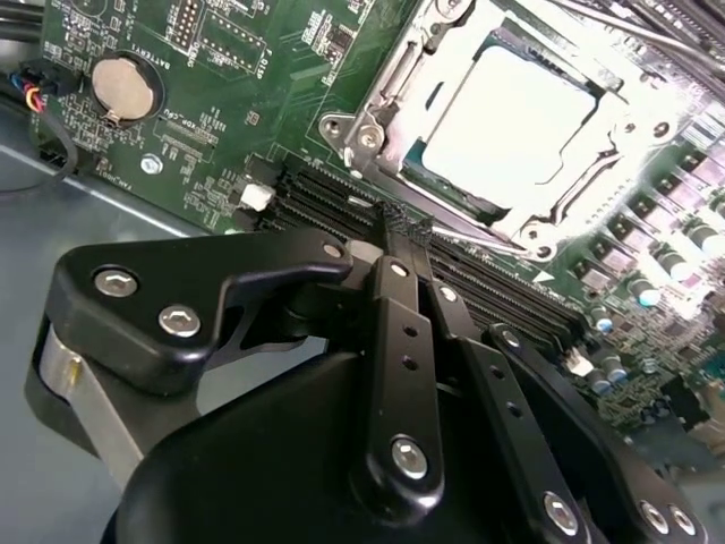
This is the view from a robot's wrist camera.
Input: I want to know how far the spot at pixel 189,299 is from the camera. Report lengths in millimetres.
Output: Its depth is about 77 millimetres.
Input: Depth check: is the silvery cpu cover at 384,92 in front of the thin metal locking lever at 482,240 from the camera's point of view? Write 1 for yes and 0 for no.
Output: 1
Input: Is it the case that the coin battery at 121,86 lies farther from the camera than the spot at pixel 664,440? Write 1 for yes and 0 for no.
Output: 0
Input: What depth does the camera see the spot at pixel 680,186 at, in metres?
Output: The depth is 0.151 metres.
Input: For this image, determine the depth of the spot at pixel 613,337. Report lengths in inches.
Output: Roughly 7.8 inches.
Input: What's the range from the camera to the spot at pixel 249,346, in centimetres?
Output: It's 10.1 centimetres away.
